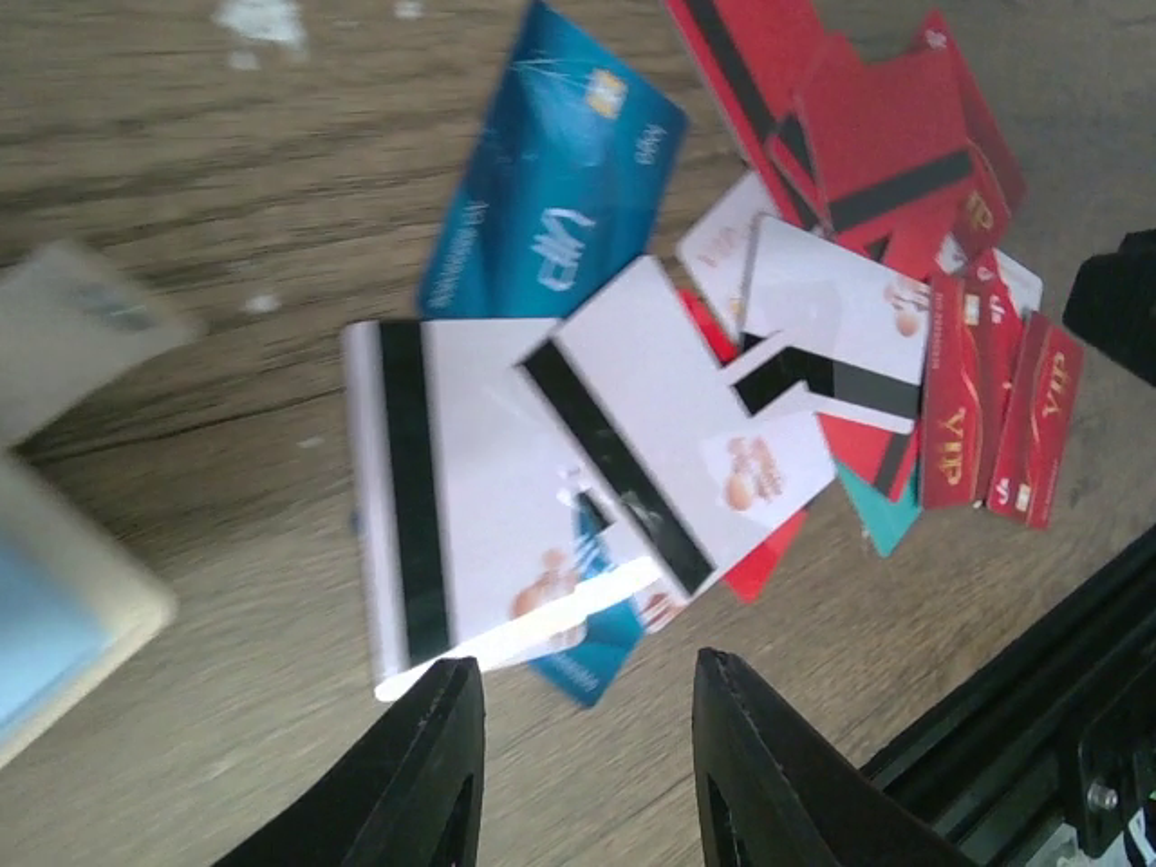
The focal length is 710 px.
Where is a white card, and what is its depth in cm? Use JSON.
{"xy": [624, 374], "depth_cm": 19.0}
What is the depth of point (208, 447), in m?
0.141
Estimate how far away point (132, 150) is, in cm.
13.2
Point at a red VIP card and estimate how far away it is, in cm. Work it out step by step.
Location: (1050, 365)
Opposite edges: (1015, 520), (1059, 328)
Size in pixels = sqrt((1059 - 1015)^2 + (520 - 328)^2) = 197 px
True size: about 8.7 cm
Depth = focal length * true size / size in pixels = 710 * 8.7 / 197 = 31.4 cm
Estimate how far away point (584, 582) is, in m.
0.187
